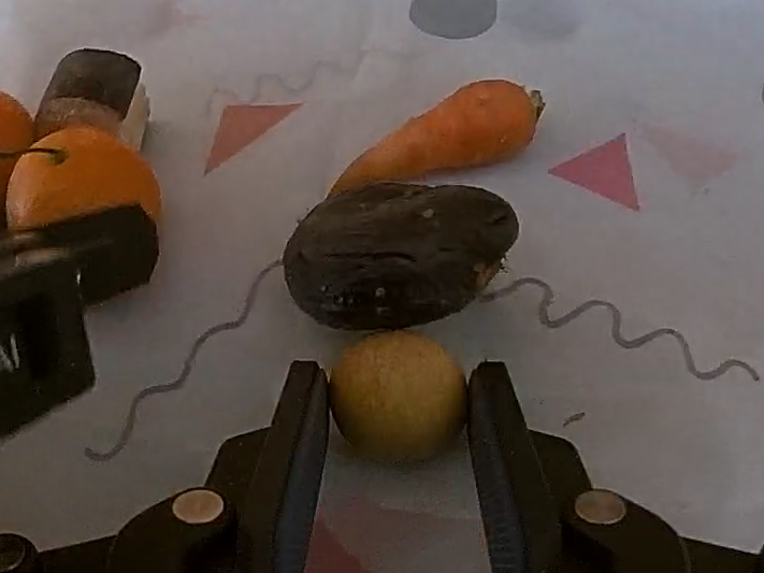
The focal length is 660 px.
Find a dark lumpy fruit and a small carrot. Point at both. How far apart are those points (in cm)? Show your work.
Dark lumpy fruit: pixel (377, 257), depth ≈ 12.5 cm
Small carrot: pixel (485, 120), depth ≈ 16.7 cm
Difference across the image ≈ 4.1 cm
Depth difference = 16.7 - 12.5 = 4.2 cm
Straight-line distance = √(difference across the image² + depth difference²) = √(4.1² + 4.2²) = 5.9 cm
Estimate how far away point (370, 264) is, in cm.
12.5
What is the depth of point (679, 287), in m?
0.145
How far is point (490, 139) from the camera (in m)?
0.167
